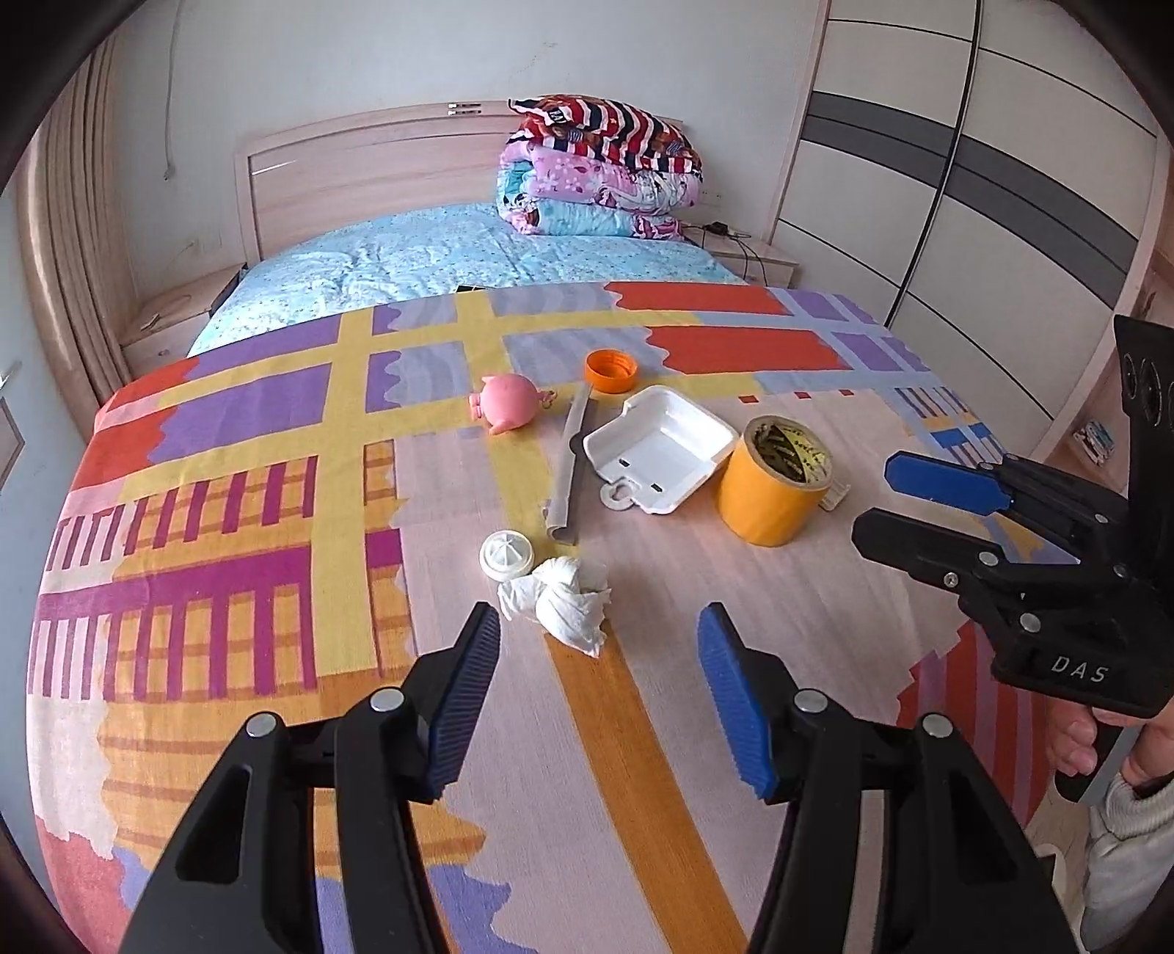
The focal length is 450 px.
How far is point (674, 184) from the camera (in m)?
1.236
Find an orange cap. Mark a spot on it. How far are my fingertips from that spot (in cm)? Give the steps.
Where the fingertips would meet: at (597, 620), depth ≈ 13.1 cm
Orange cap: at (609, 369), depth ≈ 26.4 cm
Ahead = object depth − fingertip depth = 26.4 − 13.1 = 13.3 cm
Right of the fingertips ≈ 0.7 cm
Down from the fingertips ≈ -11.5 cm
Total distance = √(ahead² + right² + down²) = √(13.3² + 0.7² + (-11.5)²) = 17.6 cm
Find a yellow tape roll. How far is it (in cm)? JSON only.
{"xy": [764, 505], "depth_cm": 18.3}
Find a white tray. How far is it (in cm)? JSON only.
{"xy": [666, 445], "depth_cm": 22.6}
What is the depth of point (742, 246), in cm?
168.1
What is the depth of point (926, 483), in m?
0.155
